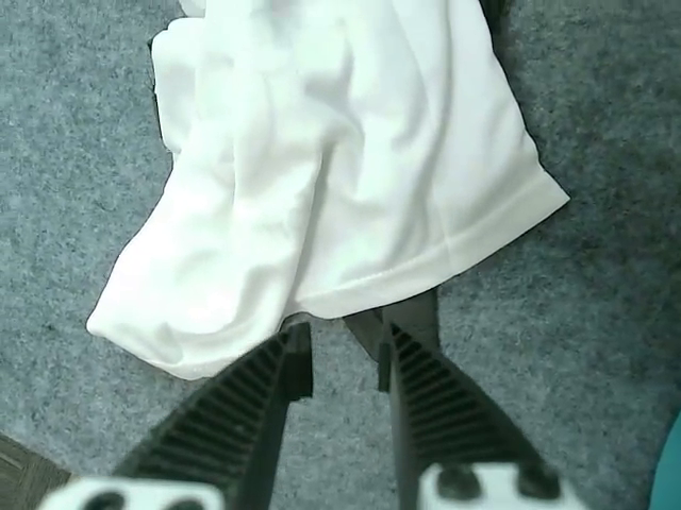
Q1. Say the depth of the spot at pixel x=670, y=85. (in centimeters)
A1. 22.4 cm

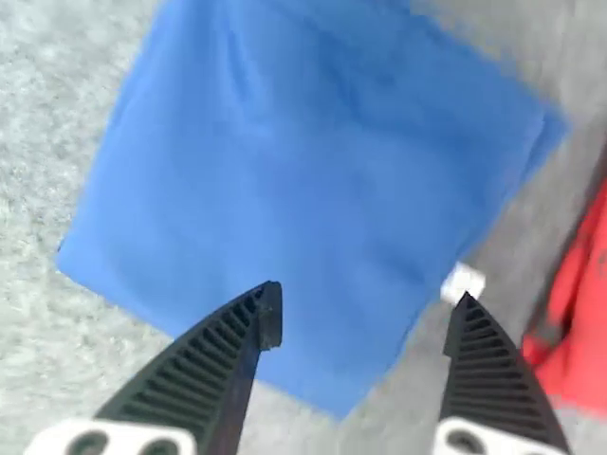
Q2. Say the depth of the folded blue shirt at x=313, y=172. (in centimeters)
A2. 18.7 cm

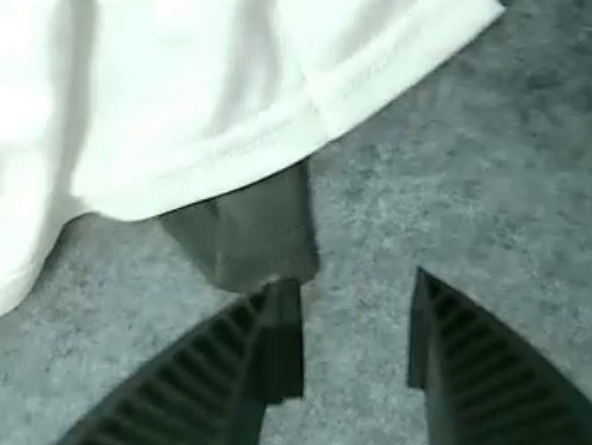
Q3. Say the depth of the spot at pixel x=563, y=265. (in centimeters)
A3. 24.1 cm

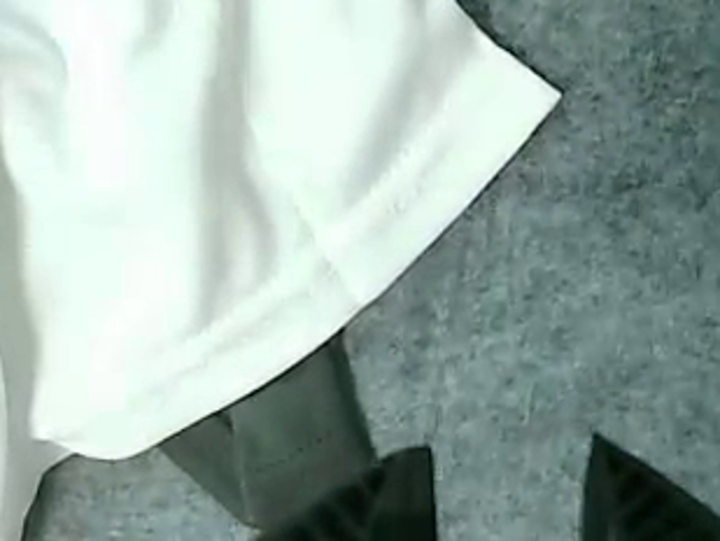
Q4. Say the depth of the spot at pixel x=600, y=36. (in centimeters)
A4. 23.2 cm

